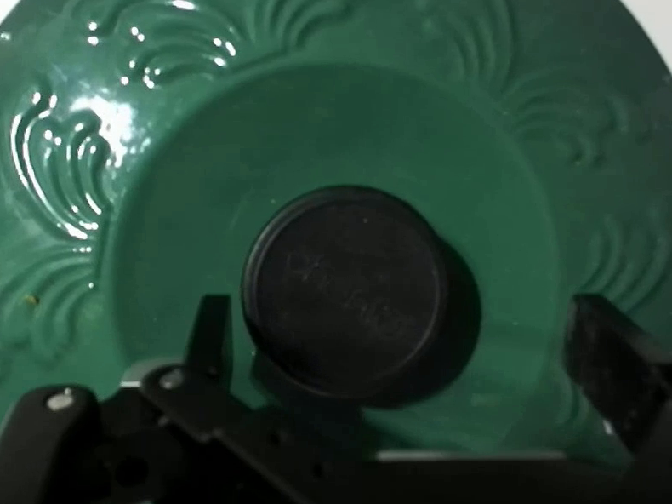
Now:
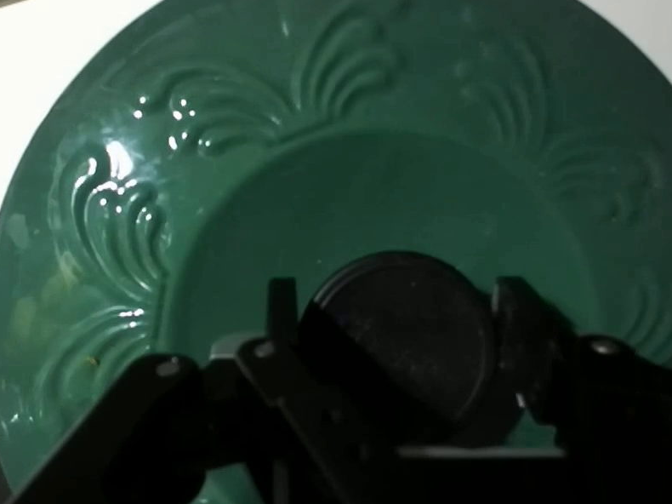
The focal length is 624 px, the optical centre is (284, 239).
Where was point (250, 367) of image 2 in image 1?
on the gripper
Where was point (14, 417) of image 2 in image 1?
moved
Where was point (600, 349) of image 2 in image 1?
on the gripper
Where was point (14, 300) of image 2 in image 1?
moved
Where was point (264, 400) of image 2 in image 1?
on the gripper
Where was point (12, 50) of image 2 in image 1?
out of view
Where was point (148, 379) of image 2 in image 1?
on the gripper
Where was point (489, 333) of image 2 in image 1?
moved
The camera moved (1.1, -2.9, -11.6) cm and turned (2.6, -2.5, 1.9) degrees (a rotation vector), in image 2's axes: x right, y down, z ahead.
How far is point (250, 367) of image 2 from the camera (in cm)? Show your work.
In image 1: it moves with the camera, so can't triangulate
Depth by eye ≈ 11.8 cm
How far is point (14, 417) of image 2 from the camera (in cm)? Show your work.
In image 1: it moved, so can't triangulate
Depth by eye ≈ 18.3 cm
